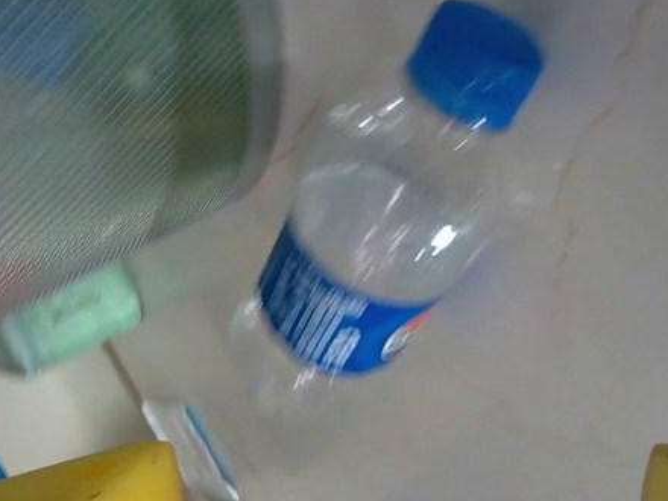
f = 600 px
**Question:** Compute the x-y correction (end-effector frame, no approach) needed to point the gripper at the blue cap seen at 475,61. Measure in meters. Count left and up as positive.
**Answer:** [-0.014, +0.052]

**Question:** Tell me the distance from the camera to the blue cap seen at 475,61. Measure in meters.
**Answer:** 0.132

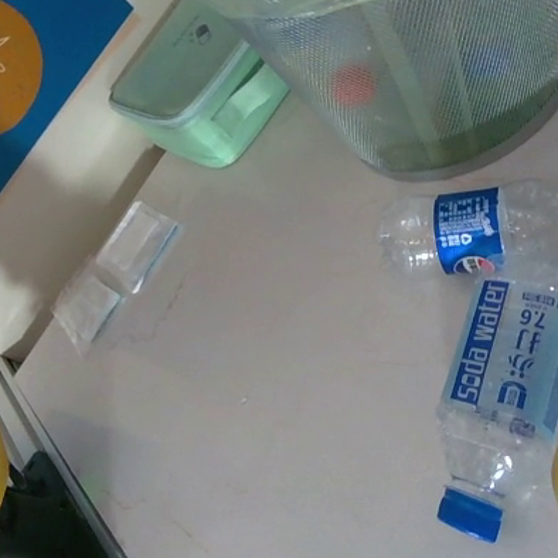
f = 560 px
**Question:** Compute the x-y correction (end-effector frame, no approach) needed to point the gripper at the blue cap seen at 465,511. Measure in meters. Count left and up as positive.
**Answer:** [-0.101, -0.188]

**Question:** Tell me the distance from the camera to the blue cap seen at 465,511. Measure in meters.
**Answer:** 0.297

